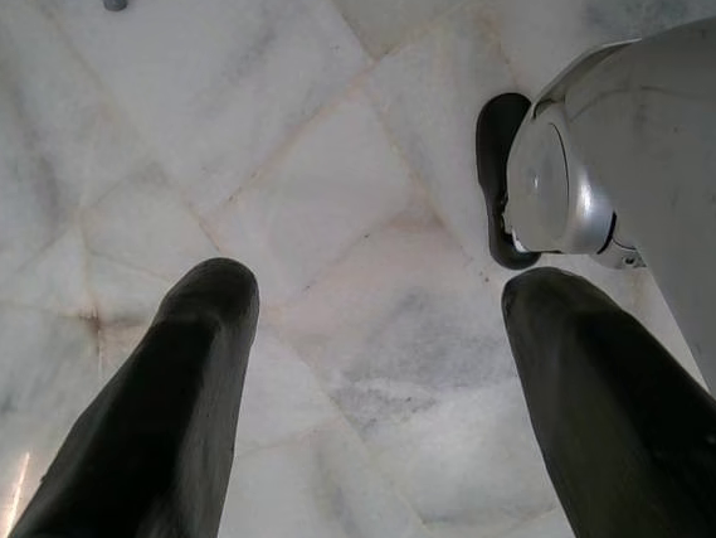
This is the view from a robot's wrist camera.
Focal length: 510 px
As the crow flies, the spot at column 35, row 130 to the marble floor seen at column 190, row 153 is 0.212 metres.
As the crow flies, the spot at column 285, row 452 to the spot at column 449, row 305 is 0.303 metres.
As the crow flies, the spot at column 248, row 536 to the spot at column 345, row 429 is 0.229 metres.
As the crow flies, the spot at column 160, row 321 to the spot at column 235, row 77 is 0.578 metres.
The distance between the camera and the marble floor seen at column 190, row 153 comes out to 0.619 metres.
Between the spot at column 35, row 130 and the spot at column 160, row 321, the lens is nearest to the spot at column 160, row 321.
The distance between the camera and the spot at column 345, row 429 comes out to 0.672 metres.
